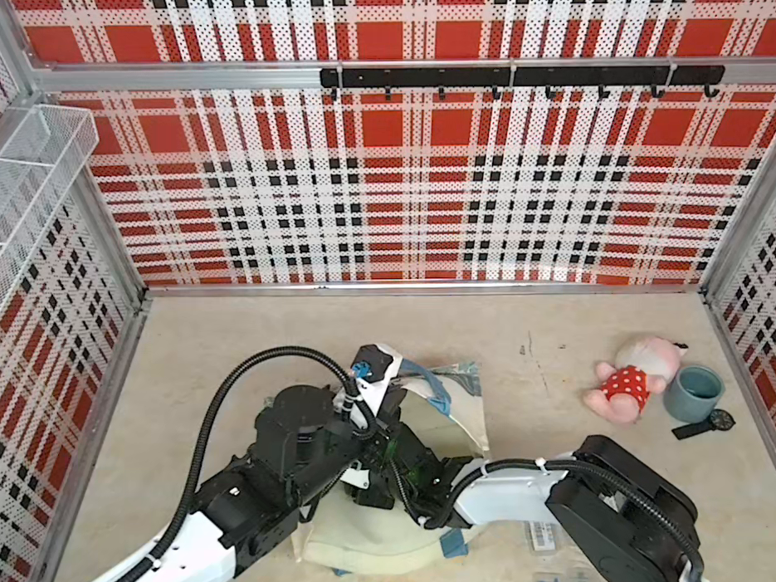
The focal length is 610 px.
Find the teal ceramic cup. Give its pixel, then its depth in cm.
(694, 391), 103.8 cm
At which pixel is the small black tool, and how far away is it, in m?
(719, 420), 1.031 m
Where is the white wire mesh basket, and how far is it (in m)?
(41, 162), 0.786 m
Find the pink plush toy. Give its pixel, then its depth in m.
(641, 368), 1.020 m
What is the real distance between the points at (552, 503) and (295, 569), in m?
0.476
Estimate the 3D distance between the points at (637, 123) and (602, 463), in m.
0.684
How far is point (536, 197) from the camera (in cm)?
113.0
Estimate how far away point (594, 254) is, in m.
1.236
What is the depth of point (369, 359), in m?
0.617
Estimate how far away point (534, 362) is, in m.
1.119
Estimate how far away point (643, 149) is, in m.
1.045
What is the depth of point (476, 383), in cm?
93.5
